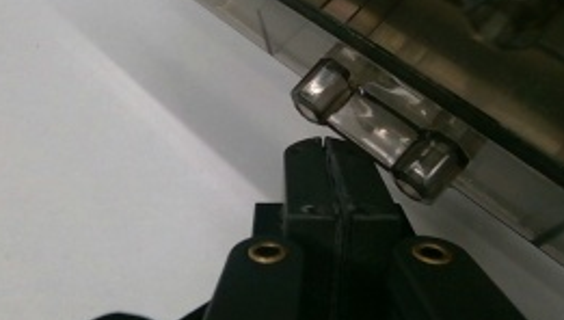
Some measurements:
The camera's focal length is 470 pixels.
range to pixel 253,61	16.2cm
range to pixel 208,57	16.6cm
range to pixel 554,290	11.5cm
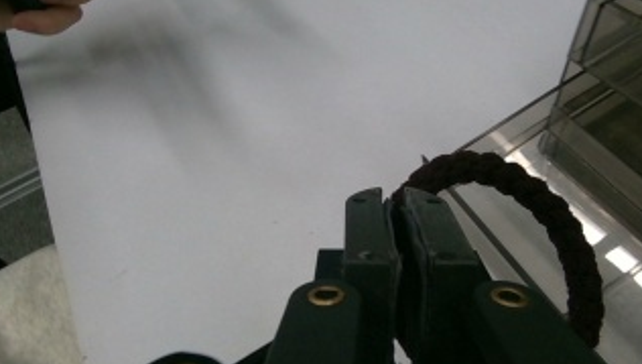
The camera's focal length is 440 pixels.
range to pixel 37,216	123.7cm
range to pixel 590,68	18.0cm
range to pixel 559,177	22.7cm
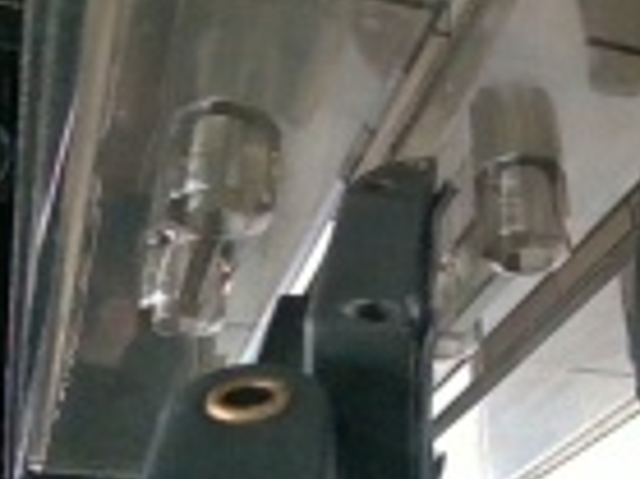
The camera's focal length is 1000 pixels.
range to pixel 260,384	6.9cm
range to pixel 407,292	7.4cm
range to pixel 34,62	8.1cm
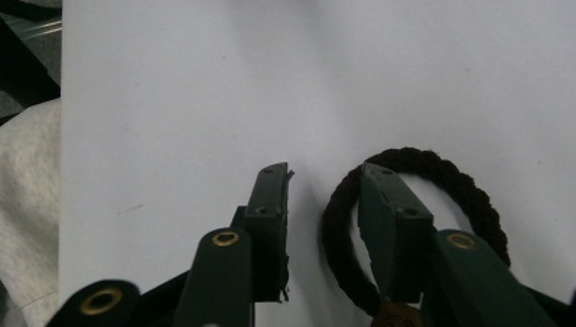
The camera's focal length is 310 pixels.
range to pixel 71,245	12.0cm
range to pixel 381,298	9.5cm
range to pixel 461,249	5.9cm
